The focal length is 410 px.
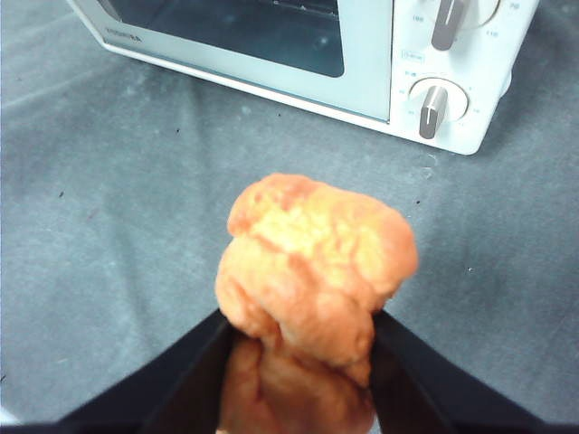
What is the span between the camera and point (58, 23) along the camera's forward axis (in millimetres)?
489

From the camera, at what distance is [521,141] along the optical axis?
0.322 m

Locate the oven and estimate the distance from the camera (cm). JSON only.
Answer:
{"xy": [363, 81], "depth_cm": 27.5}

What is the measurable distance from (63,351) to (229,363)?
28.1 cm

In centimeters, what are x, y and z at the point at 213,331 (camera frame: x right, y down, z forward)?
(-2.0, 2.9, 10.1)

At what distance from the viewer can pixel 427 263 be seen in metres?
0.297

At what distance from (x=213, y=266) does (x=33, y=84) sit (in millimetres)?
319

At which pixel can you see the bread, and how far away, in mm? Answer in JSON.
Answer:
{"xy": [317, 261], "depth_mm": 99}

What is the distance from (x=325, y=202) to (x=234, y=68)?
0.882ft

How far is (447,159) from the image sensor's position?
327 mm

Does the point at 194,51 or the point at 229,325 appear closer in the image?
the point at 229,325

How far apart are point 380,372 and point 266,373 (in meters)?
0.028

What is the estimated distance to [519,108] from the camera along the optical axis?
33.3cm

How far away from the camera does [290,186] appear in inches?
4.42

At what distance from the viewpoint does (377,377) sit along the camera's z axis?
103mm

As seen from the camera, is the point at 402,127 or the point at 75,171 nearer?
the point at 402,127

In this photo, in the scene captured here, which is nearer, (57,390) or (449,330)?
(449,330)

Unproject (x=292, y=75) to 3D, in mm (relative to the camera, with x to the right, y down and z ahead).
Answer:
(-3, -107, 311)

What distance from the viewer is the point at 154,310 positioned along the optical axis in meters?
0.322
